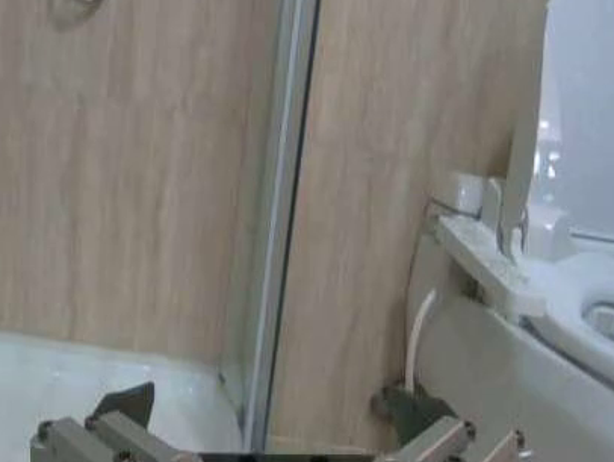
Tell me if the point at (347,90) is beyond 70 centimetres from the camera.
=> Yes.
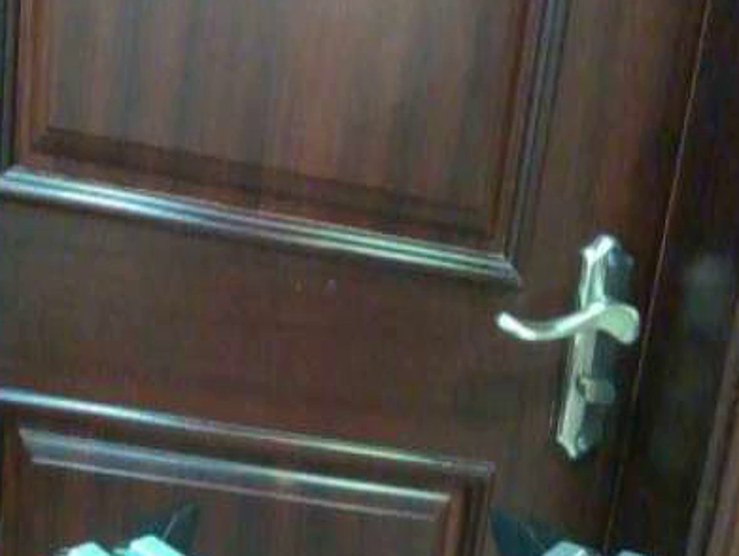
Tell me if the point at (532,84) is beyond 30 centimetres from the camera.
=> Yes.
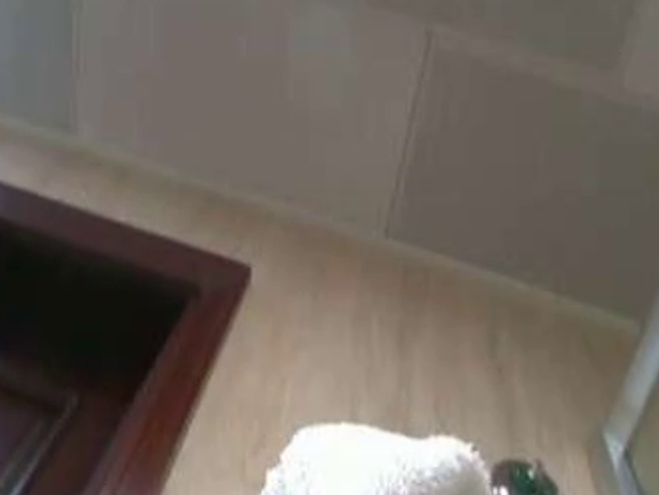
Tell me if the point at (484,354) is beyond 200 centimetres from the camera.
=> No.
